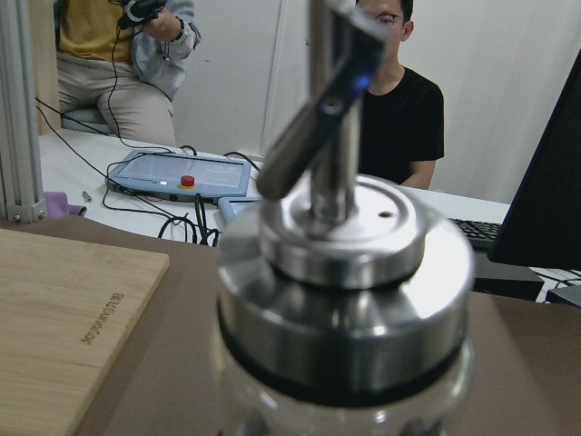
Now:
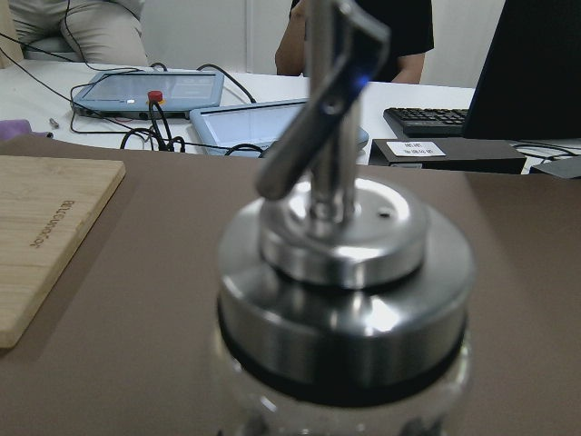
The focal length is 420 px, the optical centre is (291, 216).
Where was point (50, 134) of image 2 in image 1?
[84, 208]
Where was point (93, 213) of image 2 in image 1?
[140, 309]
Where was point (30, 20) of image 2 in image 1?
[71, 92]
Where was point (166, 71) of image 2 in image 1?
[196, 155]
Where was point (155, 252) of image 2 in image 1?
[199, 358]
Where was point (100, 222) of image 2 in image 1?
[144, 318]
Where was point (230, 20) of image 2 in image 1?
[251, 107]
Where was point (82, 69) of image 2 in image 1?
[116, 144]
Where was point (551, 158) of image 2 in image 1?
[566, 282]
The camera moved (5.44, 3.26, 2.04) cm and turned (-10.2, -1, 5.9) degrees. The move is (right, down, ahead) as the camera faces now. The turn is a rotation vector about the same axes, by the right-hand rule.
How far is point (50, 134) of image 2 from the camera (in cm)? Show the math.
Match in image 1: (84, 208)
Lens distortion: small
Corrected for the turn = (84, 208) rotated by (10.2, 1, -5.9) degrees = (86, 154)
Disparity in x = 86 - 50 = 36 px
Pixels from centre = 86 - 291 = -205 px
Depth = (focal length · move right - pixels from centre · move ahead) / disparity = (420 · 5.44 - (-205) · 2.04) / 36 = (2284.8 - (-418.2)) / 36 = 2703 / 36 = 75.1 cm
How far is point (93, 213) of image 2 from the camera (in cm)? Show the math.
Match in image 1: (140, 309)
Lens distortion: small
Corrected for the turn = (140, 309) rotated by (10.2, 1, -5.9) degrees = (158, 247)
Disparity in x = 158 - 93 = 65 px
Pixels from centre = 158 - 291 = -133 px
Depth = (focal length · move right - pixels from centre · move ahead) / disparity = (420 · 5.44 - (-133) · 2.04) / 65 = (2284.8 - (-271.32)) / 65 = 2556.12 / 65 = 39.3 cm
